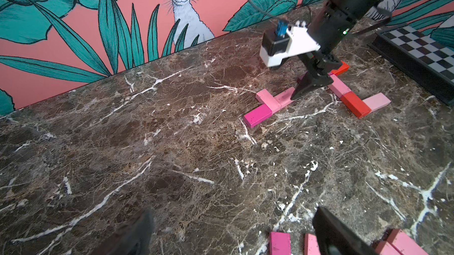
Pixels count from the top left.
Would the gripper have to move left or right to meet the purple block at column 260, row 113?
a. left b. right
b
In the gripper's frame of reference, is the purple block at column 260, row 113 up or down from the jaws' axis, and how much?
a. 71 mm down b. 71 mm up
a
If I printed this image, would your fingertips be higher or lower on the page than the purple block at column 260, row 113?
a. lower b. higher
a
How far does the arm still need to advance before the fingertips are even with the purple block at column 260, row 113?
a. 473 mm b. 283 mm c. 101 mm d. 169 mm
b
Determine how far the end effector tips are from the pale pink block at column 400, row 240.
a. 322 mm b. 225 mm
a
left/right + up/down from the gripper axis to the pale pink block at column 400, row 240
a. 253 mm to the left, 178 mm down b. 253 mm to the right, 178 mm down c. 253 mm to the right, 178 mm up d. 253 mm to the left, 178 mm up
b
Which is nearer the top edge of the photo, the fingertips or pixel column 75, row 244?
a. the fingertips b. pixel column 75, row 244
a
